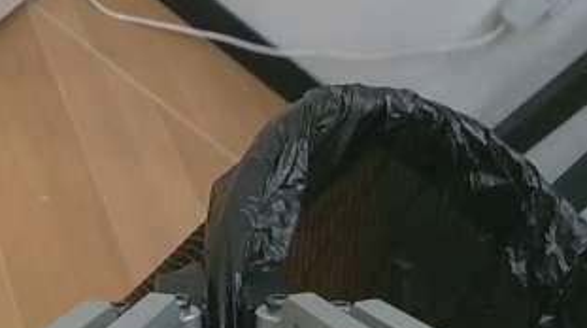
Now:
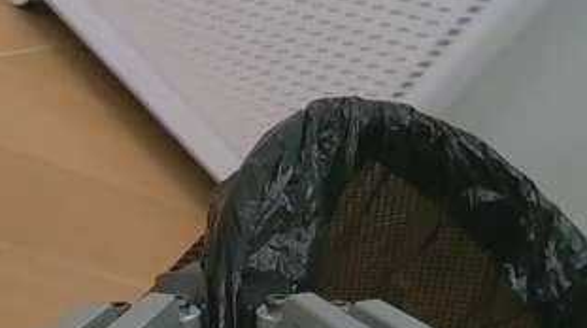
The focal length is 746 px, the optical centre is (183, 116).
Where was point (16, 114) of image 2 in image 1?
out of view
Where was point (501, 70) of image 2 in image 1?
out of view
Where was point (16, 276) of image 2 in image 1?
out of view
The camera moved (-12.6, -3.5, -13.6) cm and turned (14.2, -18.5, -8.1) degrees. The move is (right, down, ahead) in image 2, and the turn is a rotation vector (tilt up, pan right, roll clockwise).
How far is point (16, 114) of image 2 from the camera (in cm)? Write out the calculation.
In image 1: out of view, so can't triangulate
Estimated depth: about 86.5 cm
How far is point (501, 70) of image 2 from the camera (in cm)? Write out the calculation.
In image 1: out of view, so can't triangulate
Estimated depth: about 113.7 cm
